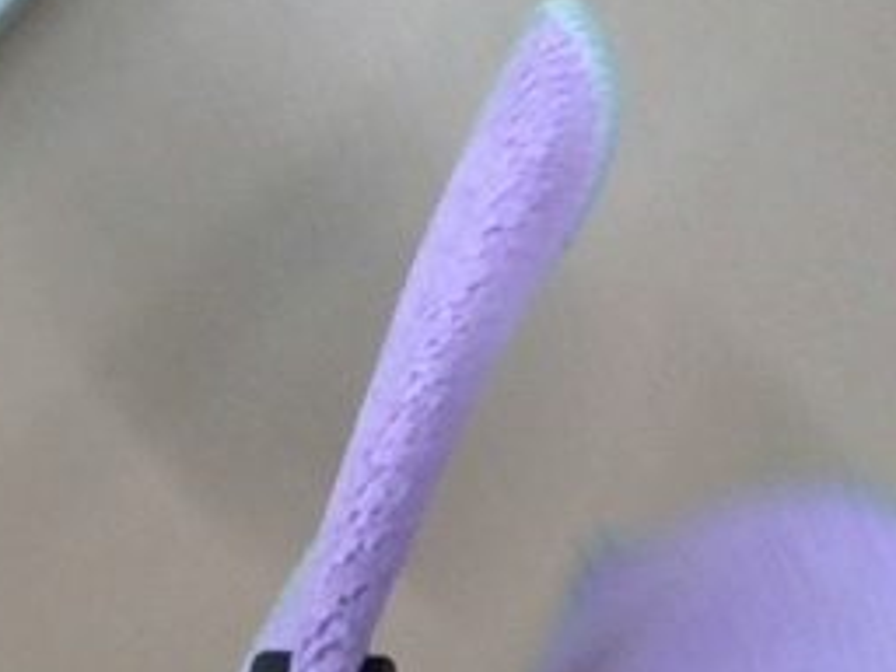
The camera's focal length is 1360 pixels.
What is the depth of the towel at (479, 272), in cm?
15.9
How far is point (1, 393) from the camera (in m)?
0.446
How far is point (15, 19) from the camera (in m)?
0.453
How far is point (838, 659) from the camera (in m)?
0.246
